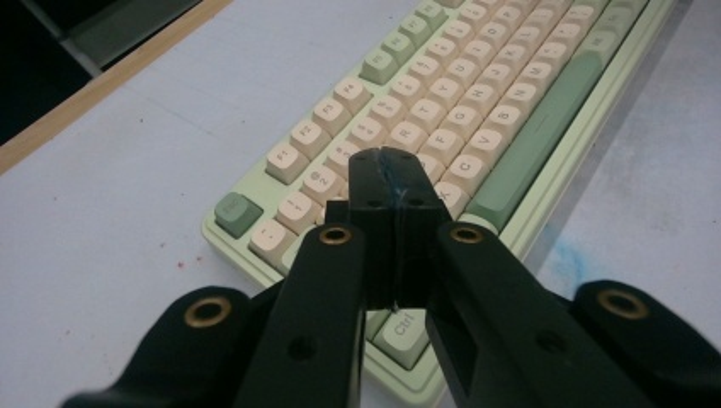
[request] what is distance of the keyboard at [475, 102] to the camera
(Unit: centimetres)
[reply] 19.7
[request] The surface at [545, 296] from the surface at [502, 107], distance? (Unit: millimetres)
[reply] 150
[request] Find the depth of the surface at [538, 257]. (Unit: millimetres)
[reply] 173
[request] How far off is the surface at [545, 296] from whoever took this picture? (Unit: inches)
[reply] 2.4
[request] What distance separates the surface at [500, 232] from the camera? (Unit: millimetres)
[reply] 163
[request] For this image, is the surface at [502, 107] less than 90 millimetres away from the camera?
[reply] no
